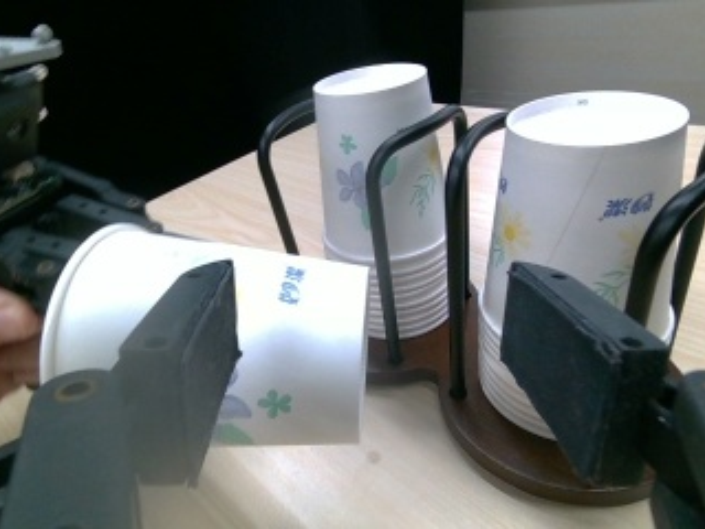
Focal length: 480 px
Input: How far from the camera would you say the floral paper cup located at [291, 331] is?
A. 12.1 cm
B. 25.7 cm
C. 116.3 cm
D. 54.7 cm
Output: A. 12.1 cm
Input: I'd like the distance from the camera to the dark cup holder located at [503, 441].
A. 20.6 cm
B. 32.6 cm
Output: A. 20.6 cm
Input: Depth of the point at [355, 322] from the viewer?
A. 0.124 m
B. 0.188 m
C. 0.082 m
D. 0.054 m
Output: A. 0.124 m
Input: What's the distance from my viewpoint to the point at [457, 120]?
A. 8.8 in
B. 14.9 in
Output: A. 8.8 in
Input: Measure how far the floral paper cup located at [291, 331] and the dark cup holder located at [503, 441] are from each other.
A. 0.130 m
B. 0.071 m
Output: A. 0.130 m
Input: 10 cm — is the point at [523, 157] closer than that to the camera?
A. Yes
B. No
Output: B. No
